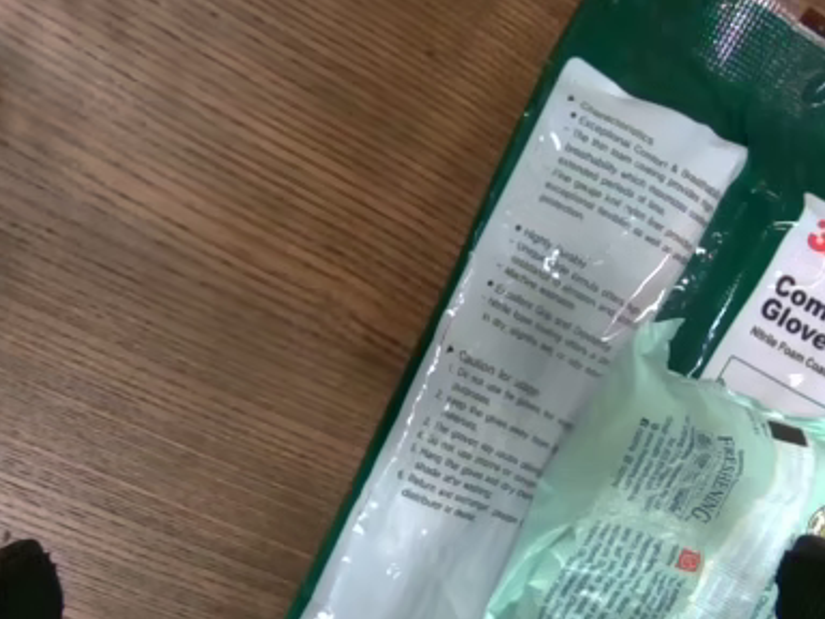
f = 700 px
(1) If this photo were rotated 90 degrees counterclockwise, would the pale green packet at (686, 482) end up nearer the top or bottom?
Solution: Top.
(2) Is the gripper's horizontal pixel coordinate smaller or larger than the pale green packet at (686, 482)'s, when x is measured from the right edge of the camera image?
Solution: Larger.
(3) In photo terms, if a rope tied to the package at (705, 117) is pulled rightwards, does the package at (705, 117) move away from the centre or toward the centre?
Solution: Away from the centre.
